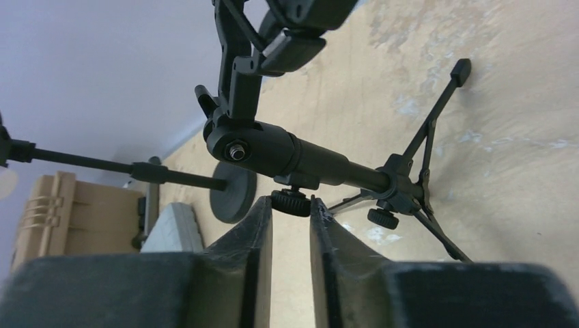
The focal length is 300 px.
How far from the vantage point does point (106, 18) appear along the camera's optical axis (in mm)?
365

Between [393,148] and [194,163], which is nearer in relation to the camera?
[393,148]

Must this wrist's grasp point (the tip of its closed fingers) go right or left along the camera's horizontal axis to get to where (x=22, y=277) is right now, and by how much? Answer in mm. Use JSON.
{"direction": "left", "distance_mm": 28}

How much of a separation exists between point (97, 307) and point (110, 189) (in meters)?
0.762

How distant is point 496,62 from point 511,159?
7.9cm

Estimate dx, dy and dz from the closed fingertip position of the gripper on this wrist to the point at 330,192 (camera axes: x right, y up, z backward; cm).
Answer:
(4.0, 0.0, -17.5)

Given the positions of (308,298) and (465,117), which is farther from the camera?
(308,298)

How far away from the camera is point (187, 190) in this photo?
1.897 feet

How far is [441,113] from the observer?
25.1 cm

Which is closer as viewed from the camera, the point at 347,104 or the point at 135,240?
the point at 347,104

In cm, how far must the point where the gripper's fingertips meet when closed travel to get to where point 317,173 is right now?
2.7

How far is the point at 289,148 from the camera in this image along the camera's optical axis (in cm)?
13.9

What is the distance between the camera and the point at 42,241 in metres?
0.554

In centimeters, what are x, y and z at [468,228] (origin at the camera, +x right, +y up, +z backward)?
(13.0, -4.5, -22.1)

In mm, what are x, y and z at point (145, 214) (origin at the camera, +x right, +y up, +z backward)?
(-329, -103, -649)

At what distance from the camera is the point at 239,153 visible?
0.420 ft

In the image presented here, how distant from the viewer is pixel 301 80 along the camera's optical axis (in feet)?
1.294

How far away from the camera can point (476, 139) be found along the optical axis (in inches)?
8.96

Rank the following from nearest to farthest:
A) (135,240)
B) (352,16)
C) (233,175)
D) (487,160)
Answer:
1. (487,160)
2. (352,16)
3. (233,175)
4. (135,240)

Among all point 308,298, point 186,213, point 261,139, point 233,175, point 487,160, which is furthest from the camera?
point 186,213

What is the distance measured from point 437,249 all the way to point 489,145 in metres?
0.088

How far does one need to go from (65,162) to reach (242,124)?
11.35 inches

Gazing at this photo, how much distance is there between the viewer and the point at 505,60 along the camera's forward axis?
22.4cm

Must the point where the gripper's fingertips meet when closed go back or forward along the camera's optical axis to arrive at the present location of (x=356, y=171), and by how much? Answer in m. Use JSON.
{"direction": "forward", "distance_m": 0.026}

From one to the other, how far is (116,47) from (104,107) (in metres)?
0.174

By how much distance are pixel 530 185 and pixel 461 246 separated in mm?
62

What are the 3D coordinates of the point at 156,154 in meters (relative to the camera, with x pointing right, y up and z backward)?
(-0.348, 0.033, -0.738)
